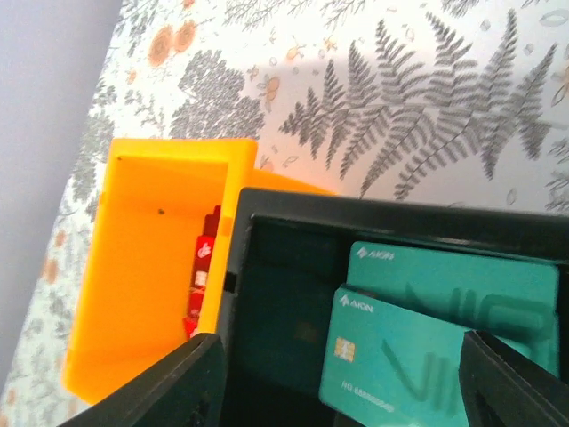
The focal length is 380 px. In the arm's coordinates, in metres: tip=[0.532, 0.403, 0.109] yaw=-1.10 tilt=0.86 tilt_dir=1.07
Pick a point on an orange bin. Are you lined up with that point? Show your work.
Orange bin: pixel (171, 178)
Going straight down, the gripper lands at: (441, 336)
Error right in the picture ≈ -0.144 m
Error up in the picture ≈ 0.085 m
Picture right, in the arm's axes = (cos(yaw), sin(yaw)) = (cos(-1.10), sin(-1.10)) = (0.454, -0.891)
Picture up, in the arm's axes = (-sin(yaw), cos(yaw)) = (0.891, 0.454)
Move = error right × picture right + error up × picture up = -0.144 × (0.454, -0.891) + 0.085 × (0.891, 0.454) = (0.010, 0.167) m
New position = tip + move = (0.532, 0.403) + (0.010, 0.167) = (0.542, 0.570) m
Length of the move = √(0.010² + 0.167²) = 0.167 m
Lined up (within 0.02 m)? 0.167 ≥ 0.02, so no
